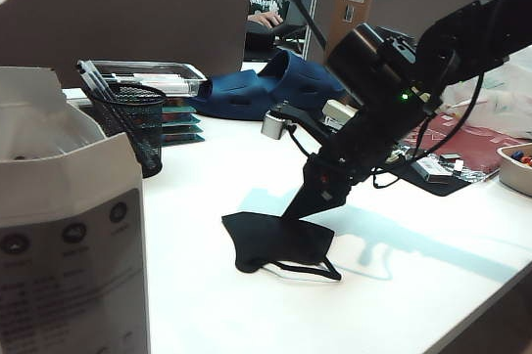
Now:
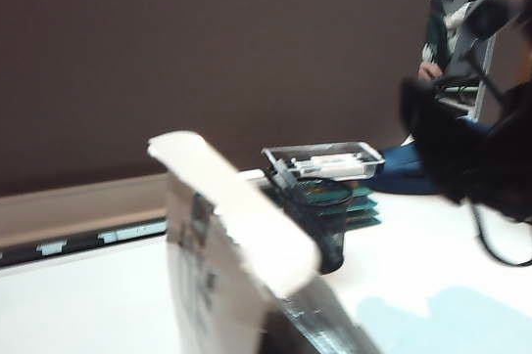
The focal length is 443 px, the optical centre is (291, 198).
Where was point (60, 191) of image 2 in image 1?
out of view
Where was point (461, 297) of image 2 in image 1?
[267, 195]
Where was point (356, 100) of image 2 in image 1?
[185, 24]
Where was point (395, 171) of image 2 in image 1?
[222, 96]
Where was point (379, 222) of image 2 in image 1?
[203, 139]
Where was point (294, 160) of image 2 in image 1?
[114, 75]
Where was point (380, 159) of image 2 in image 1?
[204, 78]
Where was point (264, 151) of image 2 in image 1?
[80, 62]
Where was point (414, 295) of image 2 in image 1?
[226, 194]
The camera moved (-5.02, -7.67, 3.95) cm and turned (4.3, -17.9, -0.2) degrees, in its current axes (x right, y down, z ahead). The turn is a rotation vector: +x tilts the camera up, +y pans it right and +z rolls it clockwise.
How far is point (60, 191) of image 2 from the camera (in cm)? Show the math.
Same point in image 1: out of view, so can't triangulate
Estimated depth: about 64.9 cm
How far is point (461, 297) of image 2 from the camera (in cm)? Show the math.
Same point in image 1: (267, 195)
Lens distortion: small
Without the rotation = (267, 195) rotated by (-4.3, 17.9, 0.2) degrees = (408, 229)
Disparity in y = 229 - 297 = -68 px
Pixels from centre = 229 - 198 = 31 px
Depth = (focal length * move down - pixels from centre * move ahead) / disparity = (443 * (-7.67) - 31 * 3.95) / (-68) = (-3397.81 - 122.45) / (-68) = -3520.26 / (-68) = 51.8 cm
